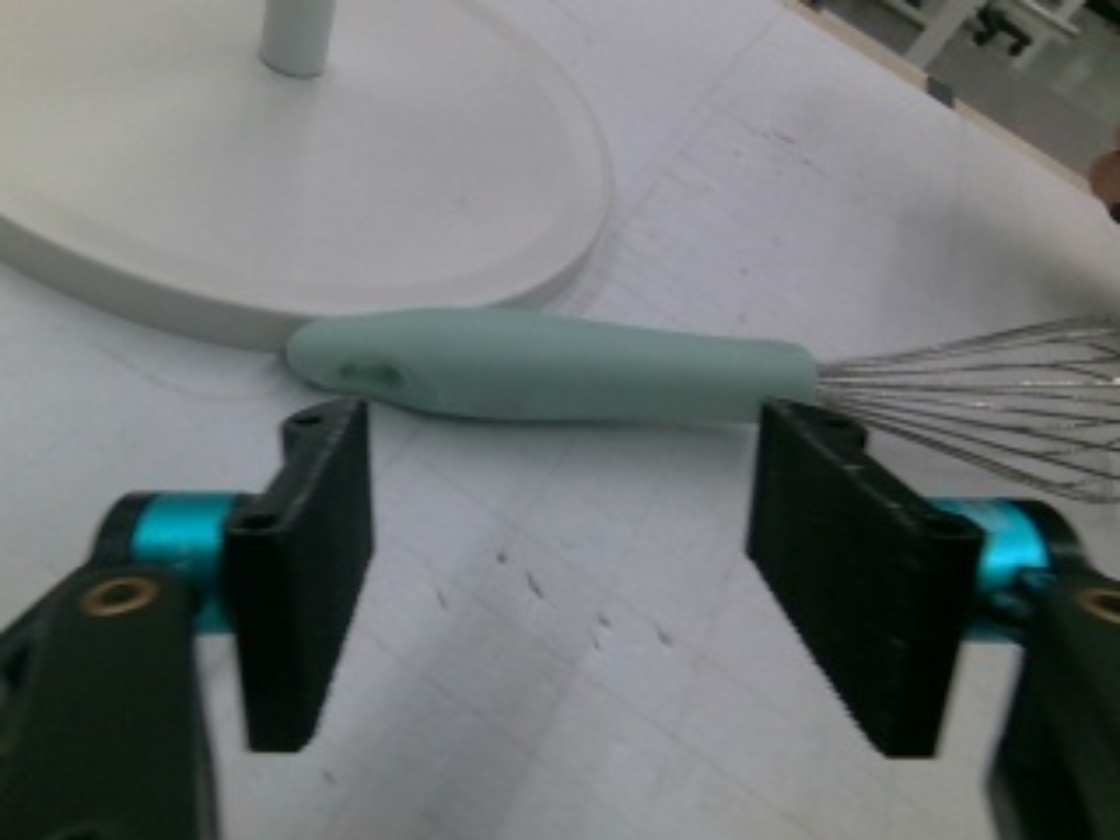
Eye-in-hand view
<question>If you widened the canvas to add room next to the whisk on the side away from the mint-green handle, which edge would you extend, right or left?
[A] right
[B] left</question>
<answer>[A] right</answer>
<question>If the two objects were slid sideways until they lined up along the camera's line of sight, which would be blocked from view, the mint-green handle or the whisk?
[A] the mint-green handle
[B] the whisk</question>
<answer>[B] the whisk</answer>
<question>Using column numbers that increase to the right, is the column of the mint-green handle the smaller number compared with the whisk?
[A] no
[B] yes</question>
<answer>[B] yes</answer>
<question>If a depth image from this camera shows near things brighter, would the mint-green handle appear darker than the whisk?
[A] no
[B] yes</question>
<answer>[A] no</answer>
